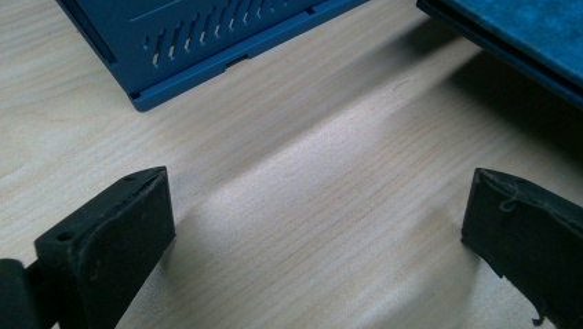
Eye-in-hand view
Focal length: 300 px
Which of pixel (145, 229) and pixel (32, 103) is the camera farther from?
Pixel (32, 103), it's more distant.
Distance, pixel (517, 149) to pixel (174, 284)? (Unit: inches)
I'd say 4.9 inches.
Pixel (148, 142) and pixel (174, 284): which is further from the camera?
Pixel (148, 142) is more distant.
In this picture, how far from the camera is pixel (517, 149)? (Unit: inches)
I'd say 4.3 inches.
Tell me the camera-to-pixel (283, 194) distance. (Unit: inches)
4.0 inches, roughly.
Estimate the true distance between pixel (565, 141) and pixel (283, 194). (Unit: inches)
It comes to 4.2 inches.
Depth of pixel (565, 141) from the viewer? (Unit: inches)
Its depth is about 4.3 inches.
